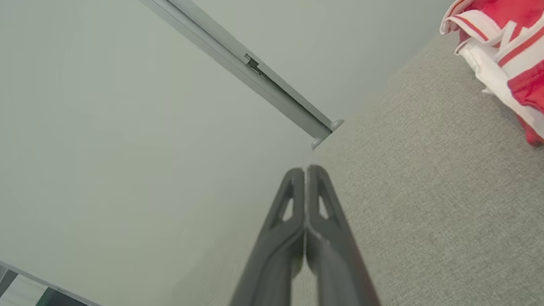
I'm trying to figure out how much farther back the surface at (0, 7) is than the surface at (225, 271). Any idea (centimetres)? Just the number.
=> 24.9
What's the camera's distance to the surface at (102, 254) (centimetres)? Just the number.
=> 107.7
Depth reading at the surface at (20, 106) (centimetres)? Just the number.
=> 83.6
Please identify which of the surface at (504, 295) and the surface at (52, 167) is nearest the camera.
=> surface at (504, 295)
Guess how far the surface at (62, 233) is from the lens. [centimetres] Just the number.
=> 104.0
